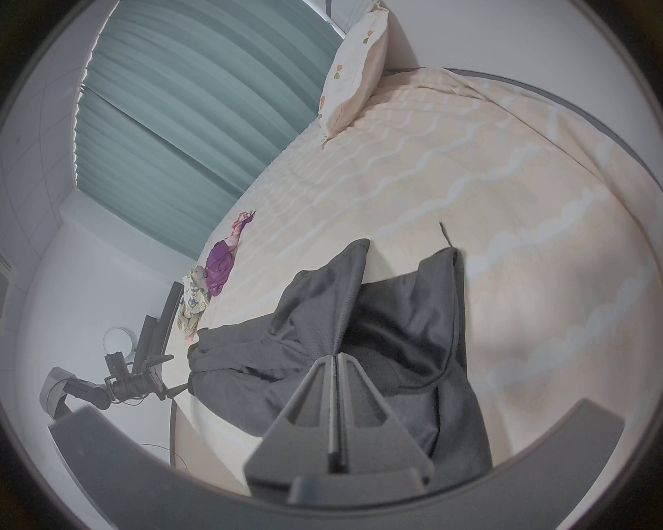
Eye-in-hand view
At what distance from the camera does pixel (305, 266) appear in centimeters?
Answer:
I'd estimate 25.1 cm.
In this picture, how far from the camera is pixel (379, 241) in centimeters?
Answer:
Pixel (379, 241) sits about 18.4 cm away.
Need depth of pixel (219, 227) from the camera. Give it in centimeters.
Answer:
137.4 cm.
Estimate the distance between the camera and pixel (167, 248). Give it in centimeters.
Answer:
The depth is 210.3 cm.
Tell which is farther away: pixel (271, 371) or pixel (374, 295).
Answer:
Pixel (271, 371) is more distant.
